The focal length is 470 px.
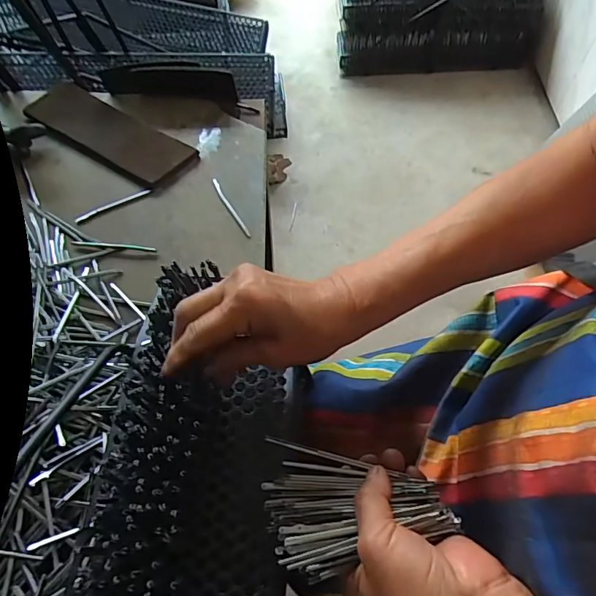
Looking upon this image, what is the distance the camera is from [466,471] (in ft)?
1.144

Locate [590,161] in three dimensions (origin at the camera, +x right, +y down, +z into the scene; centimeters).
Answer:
(19.6, -9.2, 31.2)

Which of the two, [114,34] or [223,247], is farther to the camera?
[114,34]

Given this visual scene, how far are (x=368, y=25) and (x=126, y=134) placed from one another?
1047 mm

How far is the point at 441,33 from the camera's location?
4.590 feet

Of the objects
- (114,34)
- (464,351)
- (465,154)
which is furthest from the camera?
(465,154)

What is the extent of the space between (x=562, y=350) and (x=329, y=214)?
0.972 metres

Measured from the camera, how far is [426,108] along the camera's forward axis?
4.793 ft

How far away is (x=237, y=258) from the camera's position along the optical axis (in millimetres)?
548

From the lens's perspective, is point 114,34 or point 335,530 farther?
point 114,34

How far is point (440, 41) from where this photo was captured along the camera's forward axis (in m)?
1.415

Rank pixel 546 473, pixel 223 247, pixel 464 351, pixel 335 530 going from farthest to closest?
pixel 223 247, pixel 464 351, pixel 335 530, pixel 546 473

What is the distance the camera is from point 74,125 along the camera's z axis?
65.1 centimetres

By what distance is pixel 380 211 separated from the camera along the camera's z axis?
1.223m

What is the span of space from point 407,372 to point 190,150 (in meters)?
0.416

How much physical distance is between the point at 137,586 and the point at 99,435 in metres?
0.179

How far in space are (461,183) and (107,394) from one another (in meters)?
1.109

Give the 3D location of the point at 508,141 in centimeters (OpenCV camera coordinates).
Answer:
(61.0, -45.3, 134.6)

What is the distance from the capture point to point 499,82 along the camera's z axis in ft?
4.888

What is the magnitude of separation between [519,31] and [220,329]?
1.547 metres

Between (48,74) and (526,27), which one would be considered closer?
(48,74)

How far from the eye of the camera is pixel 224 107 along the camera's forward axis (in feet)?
2.239

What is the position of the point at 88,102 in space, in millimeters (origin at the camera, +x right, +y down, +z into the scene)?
(-304, -284, 675)
